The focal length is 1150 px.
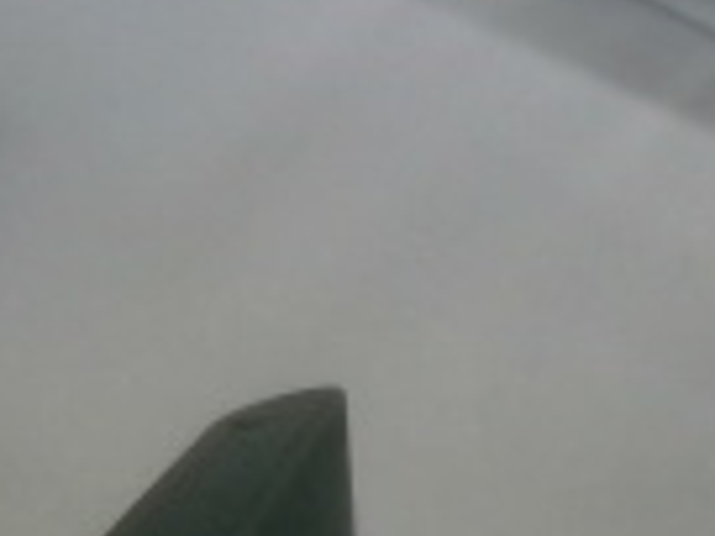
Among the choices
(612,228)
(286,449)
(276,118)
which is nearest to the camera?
(286,449)

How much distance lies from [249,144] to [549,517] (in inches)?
4.84

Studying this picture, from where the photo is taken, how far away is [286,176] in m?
0.272

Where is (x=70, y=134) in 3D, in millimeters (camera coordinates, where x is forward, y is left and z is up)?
(301, 66, 31)

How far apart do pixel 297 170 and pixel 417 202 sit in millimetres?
32

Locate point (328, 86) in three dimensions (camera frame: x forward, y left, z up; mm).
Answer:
(287, 5, 43)

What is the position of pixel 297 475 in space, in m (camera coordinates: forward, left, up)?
(0.085, 0.004, -0.015)

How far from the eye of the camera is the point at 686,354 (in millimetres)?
214

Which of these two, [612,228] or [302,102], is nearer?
[612,228]

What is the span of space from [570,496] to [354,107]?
0.117 meters

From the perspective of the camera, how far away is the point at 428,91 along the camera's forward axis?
0.277m

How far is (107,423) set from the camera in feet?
0.801

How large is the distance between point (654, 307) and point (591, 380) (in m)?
0.021

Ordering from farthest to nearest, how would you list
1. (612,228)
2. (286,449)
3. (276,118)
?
(276,118)
(612,228)
(286,449)

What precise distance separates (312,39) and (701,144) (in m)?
0.105

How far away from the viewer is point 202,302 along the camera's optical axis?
25.7 cm

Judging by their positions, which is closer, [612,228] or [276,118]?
[612,228]

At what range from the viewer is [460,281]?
240 mm

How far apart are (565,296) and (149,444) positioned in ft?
0.287

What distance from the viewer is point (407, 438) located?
0.221 meters

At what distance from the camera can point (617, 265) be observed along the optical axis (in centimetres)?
23.1

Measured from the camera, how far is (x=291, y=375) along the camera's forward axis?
23.7 centimetres
